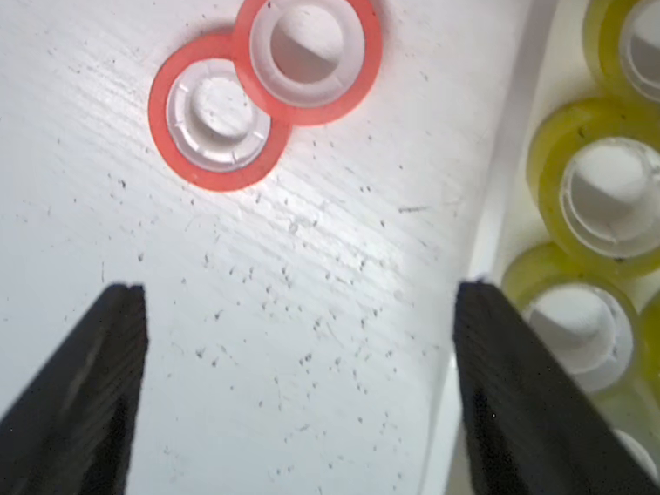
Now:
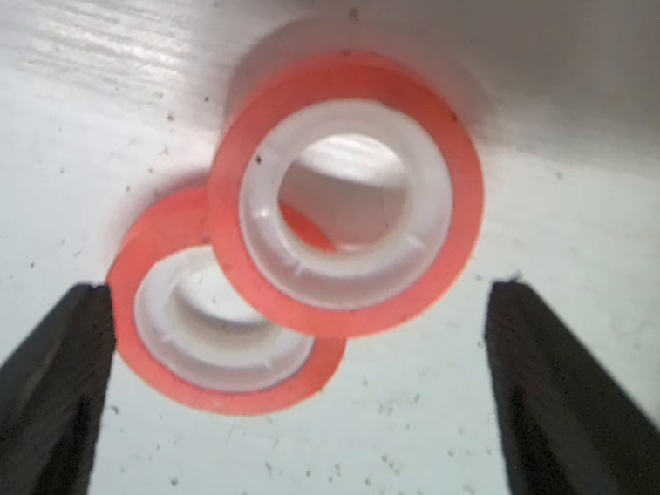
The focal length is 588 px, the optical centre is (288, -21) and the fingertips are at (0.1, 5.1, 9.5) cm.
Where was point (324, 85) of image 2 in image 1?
out of view
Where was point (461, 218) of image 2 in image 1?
[367, 68]
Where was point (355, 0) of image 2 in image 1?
out of view
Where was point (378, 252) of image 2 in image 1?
[318, 83]
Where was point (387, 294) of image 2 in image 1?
[319, 104]
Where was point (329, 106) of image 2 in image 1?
out of view
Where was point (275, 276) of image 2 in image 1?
[261, 77]
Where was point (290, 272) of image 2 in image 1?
[269, 77]
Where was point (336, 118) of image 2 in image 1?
out of view
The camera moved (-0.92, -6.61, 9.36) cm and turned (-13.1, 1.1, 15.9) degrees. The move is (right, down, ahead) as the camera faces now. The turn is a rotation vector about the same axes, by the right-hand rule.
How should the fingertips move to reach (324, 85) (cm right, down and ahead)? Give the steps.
Match in image 1: out of view, so can't triangulate
Estimated depth ≈ 10.6 cm
Right of the camera = (x − centre x) × depth ÷ focal length = (324 − 288) × 10.6 ÷ 588 = 0.6 cm
Down from the camera = (y − centre y) × depth ÷ focal length = (85 − (-21)) × 10.6 ÷ 588 = 1.9 cm
From the fingertips = (right, down, depth) − fingertips = (0.6, 1.9, 10.6) − (0.1, 5.1, 9.5) = (0.5, -3.2, 1.1) cm
If I closed now, would that point be between the fingertips? no
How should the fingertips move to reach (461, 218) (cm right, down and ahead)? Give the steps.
Match in image 1: (367, 68)
Lens distortion: small
Without the rotation = (367, 68) rotated by (13.1, -1.1, -15.9) degrees = (358, -89)
Disparity in y = -89 − 218 = -307 px
Pixels from centre = -89 − (-21) = -68 px
Depth = (focal length × move down − pixels from centre × move ahead) ÷ disparity = (588 × (-6.61) − (-68) × 9.36) ÷ (-307) = (-3886.68 − (-636.48)) ÷ (-307) = -3250.2 ÷ (-307) = 10.6 cm
Right of the camera ≈ 3.1 cm
Down from the camera ≈ 4.0 cm
From the fingertips = (right, down, depth) − fingertips = (3.1, 4.0, 10.6) − (0.1, 5.1, 9.5) = (3.0, -1.1, 1.1) cm
If I closed now, would that point be between the fingertips? maybe
